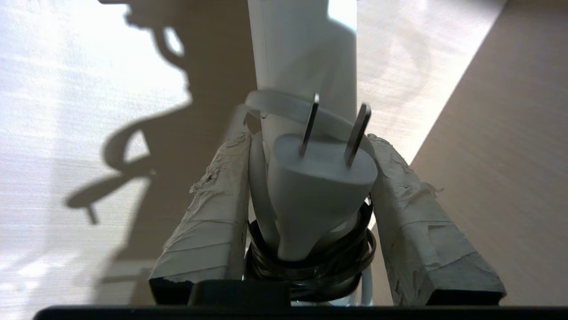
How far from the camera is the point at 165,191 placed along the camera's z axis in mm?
165

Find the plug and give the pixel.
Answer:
(321, 187)

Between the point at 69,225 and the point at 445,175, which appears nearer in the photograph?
the point at 69,225

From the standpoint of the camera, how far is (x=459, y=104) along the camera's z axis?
0.18 metres

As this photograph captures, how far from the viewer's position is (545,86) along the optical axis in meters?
0.14

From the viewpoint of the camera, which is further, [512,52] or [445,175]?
[445,175]

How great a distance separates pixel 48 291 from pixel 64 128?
99 mm

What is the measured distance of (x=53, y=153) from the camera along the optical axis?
14.6 cm

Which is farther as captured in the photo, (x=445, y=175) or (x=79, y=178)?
(x=445, y=175)

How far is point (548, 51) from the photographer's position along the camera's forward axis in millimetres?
136

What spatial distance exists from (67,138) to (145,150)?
37mm

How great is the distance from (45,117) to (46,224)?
0.06m

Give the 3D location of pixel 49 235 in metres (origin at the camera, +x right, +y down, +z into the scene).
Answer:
(-0.129, 0.041, 0.155)

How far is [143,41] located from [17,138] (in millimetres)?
77

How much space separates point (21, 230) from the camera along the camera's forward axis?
153 millimetres

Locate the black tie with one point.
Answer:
(310, 262)

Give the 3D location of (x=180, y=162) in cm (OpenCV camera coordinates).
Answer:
(-6.3, 0.1, 17.1)

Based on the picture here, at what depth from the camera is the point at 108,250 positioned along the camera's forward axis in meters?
0.16

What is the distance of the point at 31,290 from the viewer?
16.8cm
